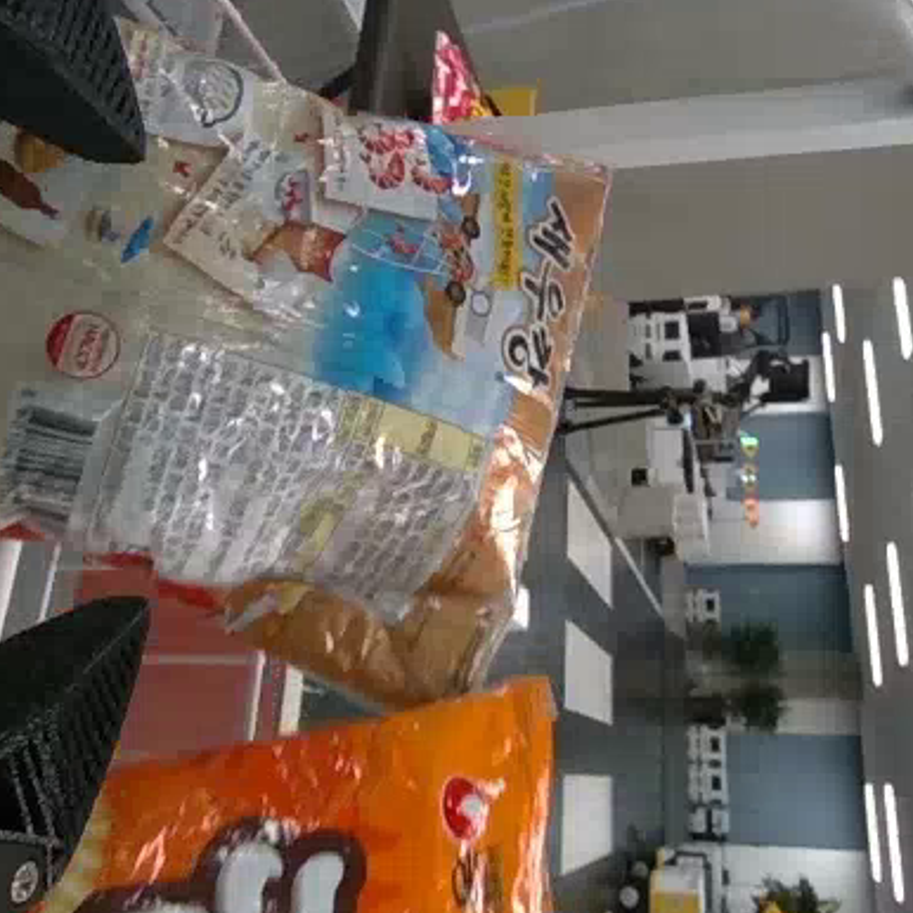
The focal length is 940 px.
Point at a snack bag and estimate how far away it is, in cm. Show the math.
Position in the image: (254, 363)
Edge pixels: (95, 559), (245, 73)
Size in pixels = √((245 − 95)² + (559 − 73)²) = 509 px
Real size ≈ 12.0 cm
Depth = focal length × real size ÷ size in pixels = 940 × 12.0 ÷ 509 = 22.2 cm
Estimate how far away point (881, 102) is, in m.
0.28
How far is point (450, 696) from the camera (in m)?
0.24
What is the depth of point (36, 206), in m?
0.20
